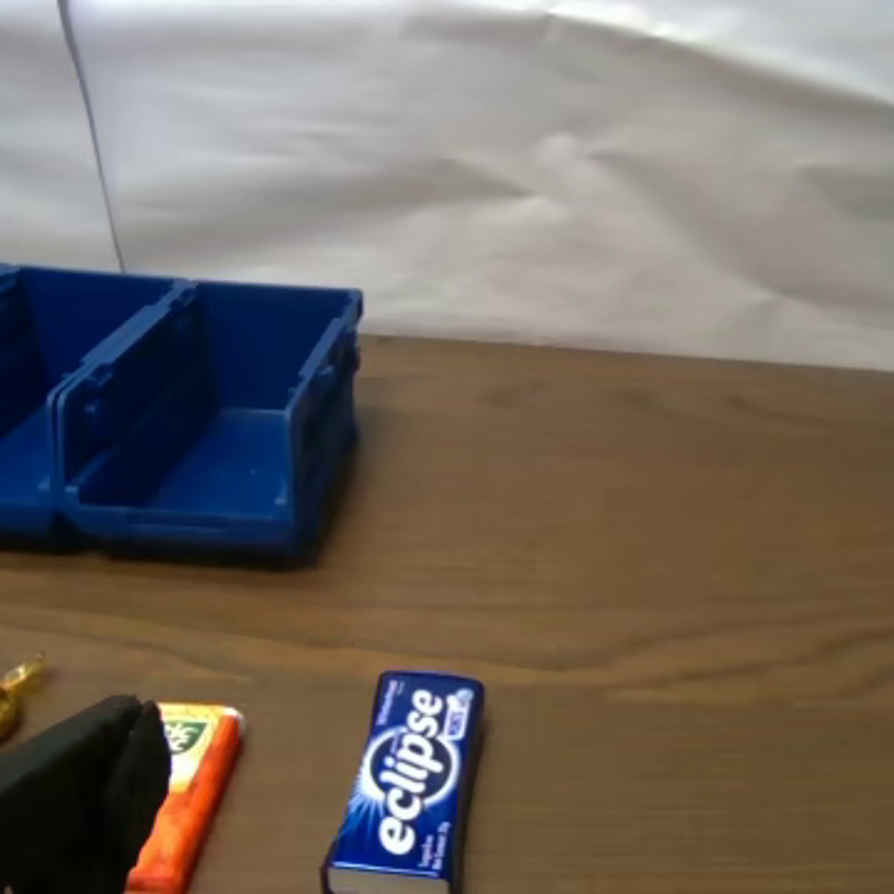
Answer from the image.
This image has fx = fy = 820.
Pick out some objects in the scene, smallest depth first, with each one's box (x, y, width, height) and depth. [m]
1. blue eclipse mint tin: [323, 670, 161, 224], 0.243 m
2. blue plastic bin: [57, 283, 306, 271], 0.478 m

